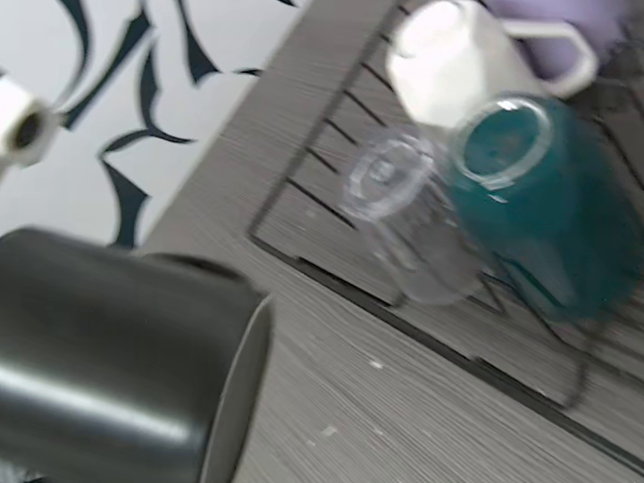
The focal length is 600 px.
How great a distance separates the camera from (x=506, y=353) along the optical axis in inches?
15.36

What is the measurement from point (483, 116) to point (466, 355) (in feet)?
0.545

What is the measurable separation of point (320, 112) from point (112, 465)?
0.497 metres

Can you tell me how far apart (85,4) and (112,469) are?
2.002ft

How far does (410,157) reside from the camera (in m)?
0.362

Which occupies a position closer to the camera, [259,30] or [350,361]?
[350,361]

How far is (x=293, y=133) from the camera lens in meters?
0.646

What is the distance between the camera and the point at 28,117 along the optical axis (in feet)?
0.888

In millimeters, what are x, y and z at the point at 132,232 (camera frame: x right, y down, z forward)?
(-249, -12, 777)

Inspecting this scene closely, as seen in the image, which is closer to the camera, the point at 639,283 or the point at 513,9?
the point at 639,283

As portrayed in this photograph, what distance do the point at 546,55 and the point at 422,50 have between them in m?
0.094

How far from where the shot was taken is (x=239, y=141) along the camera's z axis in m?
0.701

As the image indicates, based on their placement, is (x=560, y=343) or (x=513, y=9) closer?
(x=560, y=343)

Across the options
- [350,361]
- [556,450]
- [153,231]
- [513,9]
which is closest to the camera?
[556,450]

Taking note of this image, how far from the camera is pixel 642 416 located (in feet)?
1.079

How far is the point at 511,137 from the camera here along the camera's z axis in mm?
288

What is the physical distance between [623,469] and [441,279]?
0.445 ft

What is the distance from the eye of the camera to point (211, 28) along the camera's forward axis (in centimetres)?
75.1

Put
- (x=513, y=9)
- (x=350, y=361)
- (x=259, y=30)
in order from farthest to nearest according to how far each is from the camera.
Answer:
(x=259, y=30), (x=350, y=361), (x=513, y=9)

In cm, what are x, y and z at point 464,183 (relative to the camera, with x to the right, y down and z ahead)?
(6.9, -2.7, 29.6)

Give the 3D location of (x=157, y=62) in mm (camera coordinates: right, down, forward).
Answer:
(-205, -207, 727)

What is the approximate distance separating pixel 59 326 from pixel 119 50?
0.589 m

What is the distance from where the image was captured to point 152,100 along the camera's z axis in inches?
29.07
